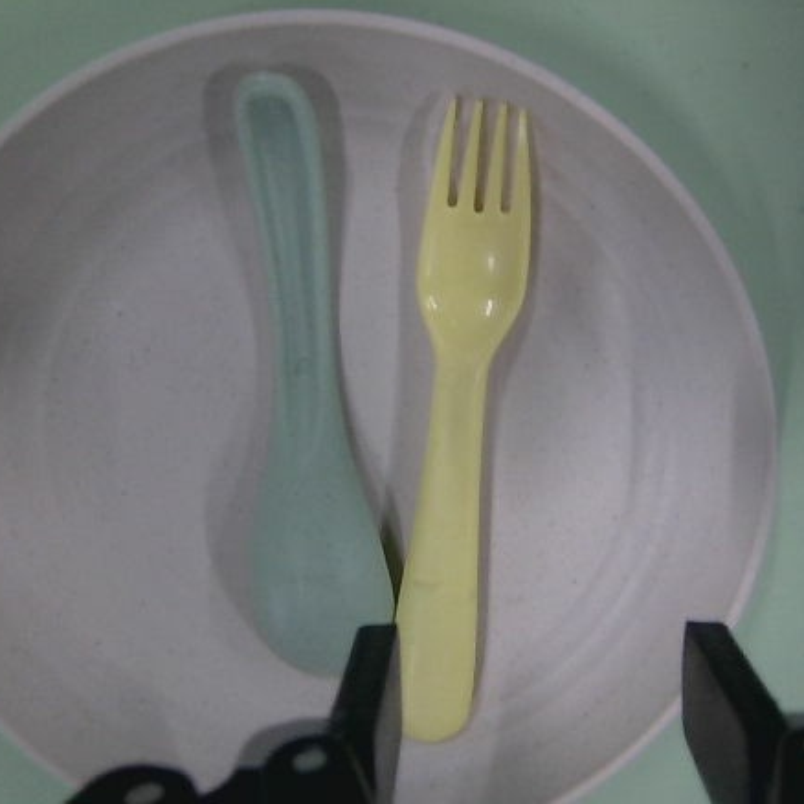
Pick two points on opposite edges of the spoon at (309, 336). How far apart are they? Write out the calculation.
True size ≈ 14.7 cm
Opposite edges: (297, 83), (326, 673)
Size in the image = √((326 − 297)² + (673 − 83)²) = 591 px
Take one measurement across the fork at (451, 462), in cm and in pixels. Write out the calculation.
True size ≈ 14.2 cm
Opposite edges: (423, 738), (481, 183)
Size in the image = √((481 − 423)² + (738 − 183)²) = 558 px
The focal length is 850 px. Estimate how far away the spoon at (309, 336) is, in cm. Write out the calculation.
Distance from the camera = focal length × true size / size in the image = 850 × 14.7 / 591 = 21.1 cm
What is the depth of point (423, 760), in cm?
23.2
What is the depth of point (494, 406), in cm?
21.1
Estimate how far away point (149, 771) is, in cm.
10.4
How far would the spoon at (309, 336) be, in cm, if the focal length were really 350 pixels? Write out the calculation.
Distance from the camera = focal length × true size / size in the image = 350 × 14.7 / 591 = 8.7 cm
